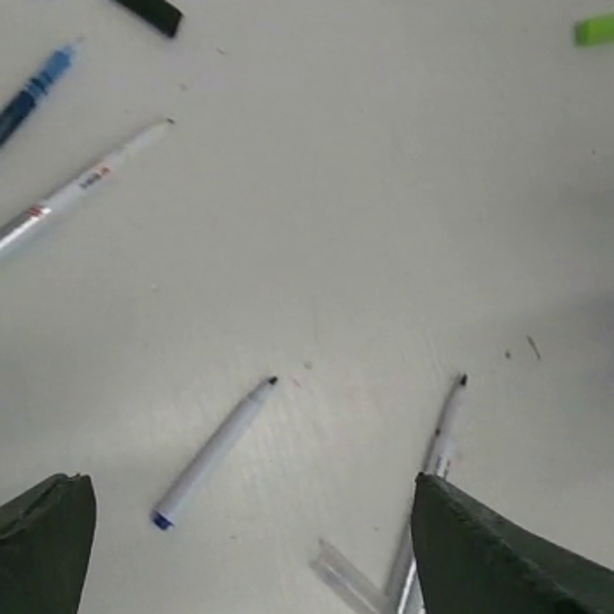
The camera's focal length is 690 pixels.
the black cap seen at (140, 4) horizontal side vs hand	left
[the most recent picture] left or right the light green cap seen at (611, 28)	right
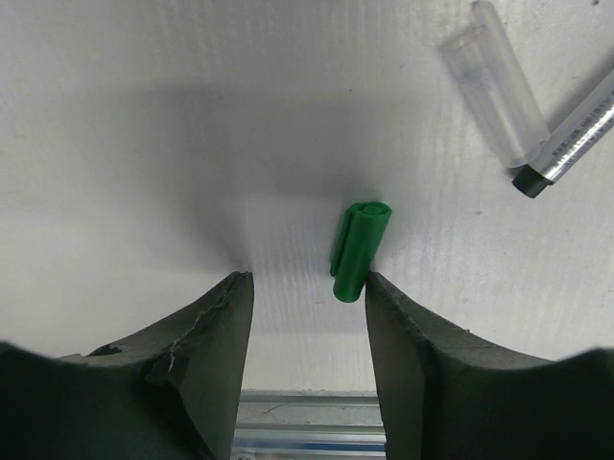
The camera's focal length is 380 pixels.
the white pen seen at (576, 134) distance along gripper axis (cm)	0.8
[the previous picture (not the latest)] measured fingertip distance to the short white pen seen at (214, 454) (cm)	16.5
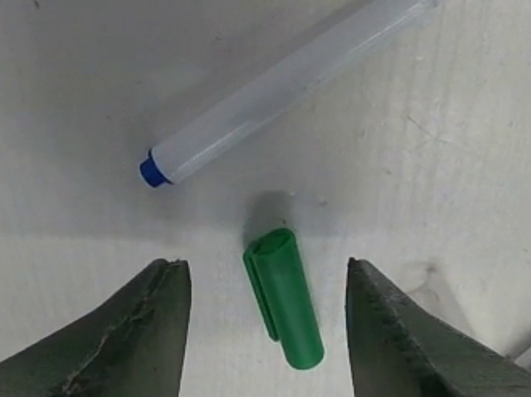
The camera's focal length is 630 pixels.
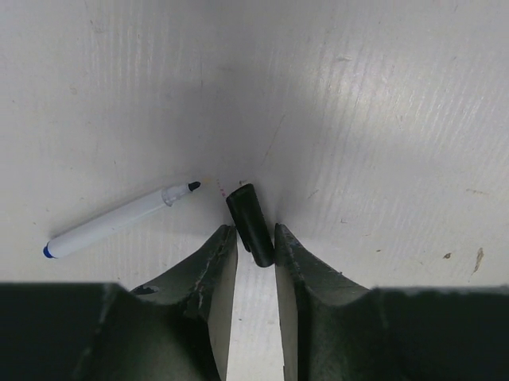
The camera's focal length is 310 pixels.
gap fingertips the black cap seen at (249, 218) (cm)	1.1
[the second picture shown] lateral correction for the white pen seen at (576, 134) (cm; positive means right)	+7.6
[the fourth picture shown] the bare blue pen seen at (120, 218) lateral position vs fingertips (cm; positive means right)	-6.2
